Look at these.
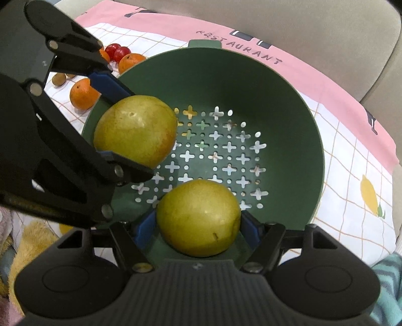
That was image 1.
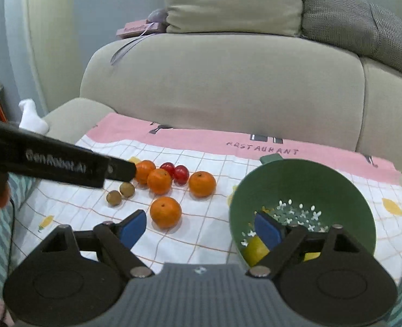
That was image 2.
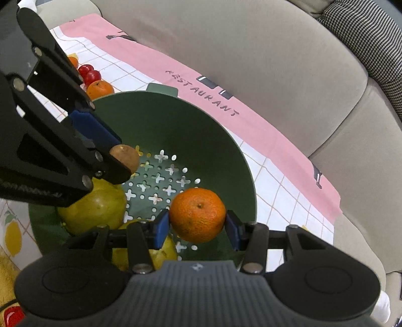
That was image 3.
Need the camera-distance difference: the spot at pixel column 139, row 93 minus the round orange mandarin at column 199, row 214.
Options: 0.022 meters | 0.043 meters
0.043 meters
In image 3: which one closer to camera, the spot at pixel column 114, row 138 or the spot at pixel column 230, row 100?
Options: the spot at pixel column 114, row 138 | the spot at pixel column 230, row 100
the spot at pixel column 114, row 138
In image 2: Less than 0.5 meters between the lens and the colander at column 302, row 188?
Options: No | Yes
Yes
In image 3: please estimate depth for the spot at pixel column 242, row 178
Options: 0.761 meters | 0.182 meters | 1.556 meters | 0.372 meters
0.182 meters
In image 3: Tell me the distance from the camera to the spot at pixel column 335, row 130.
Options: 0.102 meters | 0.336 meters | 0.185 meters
0.336 meters
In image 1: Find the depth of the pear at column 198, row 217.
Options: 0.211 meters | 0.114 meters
0.114 meters
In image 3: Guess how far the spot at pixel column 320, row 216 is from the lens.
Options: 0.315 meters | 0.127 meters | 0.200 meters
0.315 meters
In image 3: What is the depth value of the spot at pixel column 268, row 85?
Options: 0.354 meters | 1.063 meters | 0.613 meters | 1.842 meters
0.354 meters
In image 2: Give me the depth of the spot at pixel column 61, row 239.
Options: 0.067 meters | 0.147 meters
0.067 meters
